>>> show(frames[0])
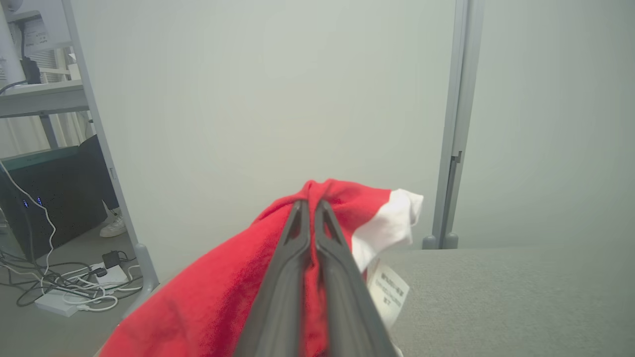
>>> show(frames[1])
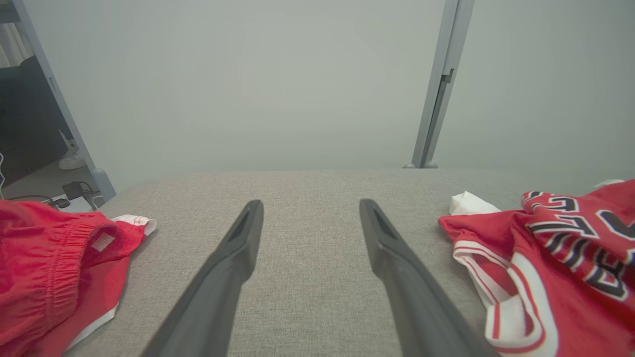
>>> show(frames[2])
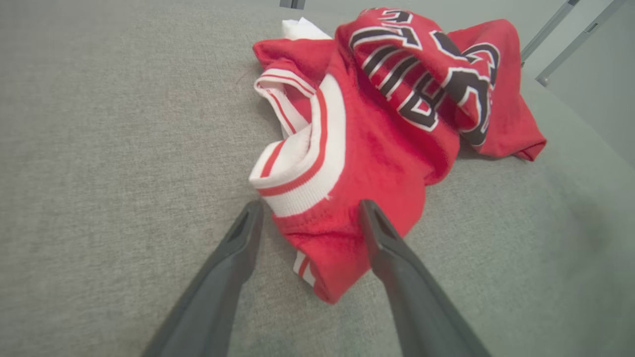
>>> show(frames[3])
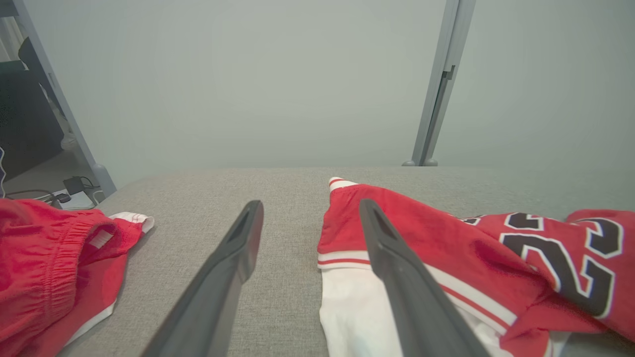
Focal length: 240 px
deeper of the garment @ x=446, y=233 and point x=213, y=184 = point x=213, y=184
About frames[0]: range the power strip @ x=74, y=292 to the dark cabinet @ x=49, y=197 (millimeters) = 531
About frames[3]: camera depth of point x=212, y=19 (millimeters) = 537
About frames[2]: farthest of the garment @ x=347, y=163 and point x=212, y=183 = point x=212, y=183
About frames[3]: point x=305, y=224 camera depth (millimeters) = 290
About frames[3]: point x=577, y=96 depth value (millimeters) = 640
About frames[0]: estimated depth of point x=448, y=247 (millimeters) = 781
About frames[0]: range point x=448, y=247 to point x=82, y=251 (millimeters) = 1724
